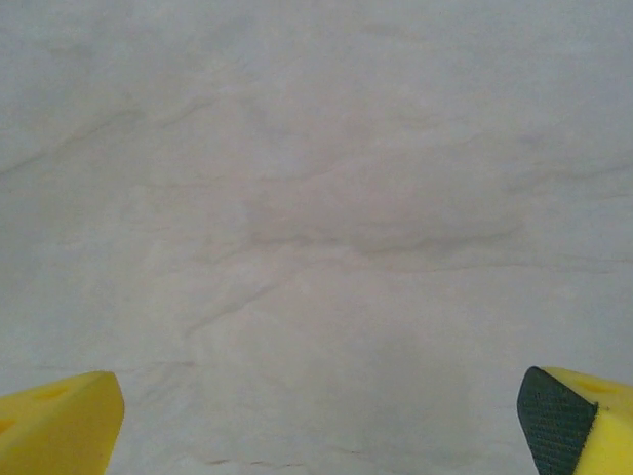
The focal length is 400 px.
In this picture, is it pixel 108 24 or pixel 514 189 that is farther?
pixel 108 24

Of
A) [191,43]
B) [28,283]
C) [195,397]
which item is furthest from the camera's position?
[191,43]

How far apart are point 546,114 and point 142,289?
0.266 meters

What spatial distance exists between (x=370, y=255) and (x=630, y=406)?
163 mm

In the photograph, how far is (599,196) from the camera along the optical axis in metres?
0.218

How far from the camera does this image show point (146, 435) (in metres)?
0.224

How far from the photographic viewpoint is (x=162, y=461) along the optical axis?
8.60 inches

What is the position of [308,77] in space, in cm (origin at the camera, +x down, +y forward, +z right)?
(-10.8, 27.3, -0.6)

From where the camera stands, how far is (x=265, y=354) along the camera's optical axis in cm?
22.5

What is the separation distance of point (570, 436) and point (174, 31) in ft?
1.116

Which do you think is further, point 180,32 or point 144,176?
point 180,32

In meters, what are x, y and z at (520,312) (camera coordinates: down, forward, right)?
(0.039, 0.208, 0.106)

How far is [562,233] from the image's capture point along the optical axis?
216mm

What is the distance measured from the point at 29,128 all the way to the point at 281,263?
23.2 cm

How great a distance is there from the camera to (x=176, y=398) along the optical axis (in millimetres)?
227

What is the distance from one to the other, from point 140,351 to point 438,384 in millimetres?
171

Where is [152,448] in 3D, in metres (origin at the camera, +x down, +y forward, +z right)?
(0.118, 0.221, -0.091)

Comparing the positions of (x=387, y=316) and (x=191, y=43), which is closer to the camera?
(x=387, y=316)

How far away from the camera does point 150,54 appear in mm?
304

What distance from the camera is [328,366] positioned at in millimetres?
217

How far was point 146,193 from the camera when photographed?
10.61 inches

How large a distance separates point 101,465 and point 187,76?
0.269m

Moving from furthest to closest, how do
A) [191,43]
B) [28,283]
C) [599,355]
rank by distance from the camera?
1. [191,43]
2. [28,283]
3. [599,355]
